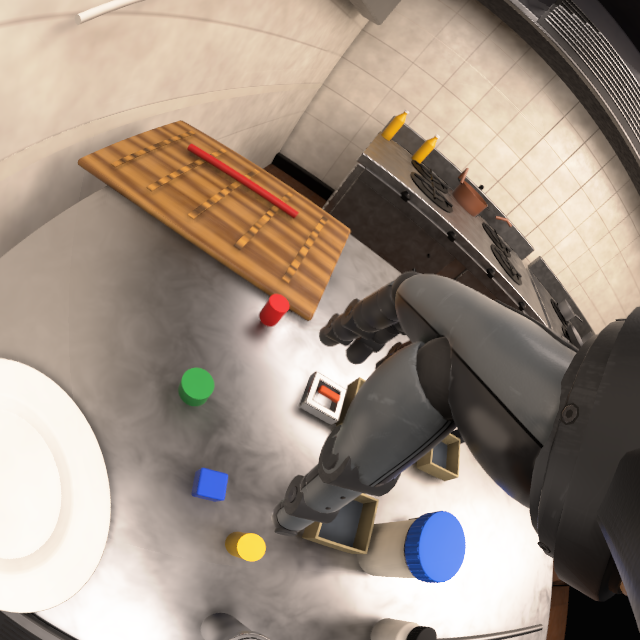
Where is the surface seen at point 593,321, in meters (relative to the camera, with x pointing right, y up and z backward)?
(3.223, -0.018, -2.808)

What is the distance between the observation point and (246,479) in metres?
0.378

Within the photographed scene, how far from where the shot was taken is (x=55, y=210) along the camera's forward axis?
647 mm

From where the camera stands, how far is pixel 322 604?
315 mm

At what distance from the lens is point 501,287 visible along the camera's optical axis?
1654mm

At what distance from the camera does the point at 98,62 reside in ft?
1.419

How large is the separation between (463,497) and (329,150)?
109.60 inches

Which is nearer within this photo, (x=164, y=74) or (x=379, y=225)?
(x=164, y=74)

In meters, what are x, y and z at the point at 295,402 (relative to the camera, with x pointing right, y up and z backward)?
(-0.038, -0.128, -0.486)

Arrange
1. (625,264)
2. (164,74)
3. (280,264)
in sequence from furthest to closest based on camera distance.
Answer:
(625,264), (164,74), (280,264)

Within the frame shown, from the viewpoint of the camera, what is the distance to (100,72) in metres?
0.463

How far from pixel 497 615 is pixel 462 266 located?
1.665 metres

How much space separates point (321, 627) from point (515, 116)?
3.066 m

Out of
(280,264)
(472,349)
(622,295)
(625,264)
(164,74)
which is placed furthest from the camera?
(622,295)

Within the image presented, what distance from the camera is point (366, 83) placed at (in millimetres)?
2101

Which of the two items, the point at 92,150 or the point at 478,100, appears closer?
the point at 92,150

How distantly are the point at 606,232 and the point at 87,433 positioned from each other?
12.268ft

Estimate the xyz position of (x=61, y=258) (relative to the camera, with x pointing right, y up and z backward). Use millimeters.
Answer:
(-404, 96, -380)

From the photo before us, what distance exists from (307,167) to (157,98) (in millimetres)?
2173

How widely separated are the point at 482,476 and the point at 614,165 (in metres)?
3.070

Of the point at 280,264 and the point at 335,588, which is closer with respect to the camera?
the point at 335,588

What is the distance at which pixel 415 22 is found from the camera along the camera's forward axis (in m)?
1.633

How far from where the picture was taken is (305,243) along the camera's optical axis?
688 mm
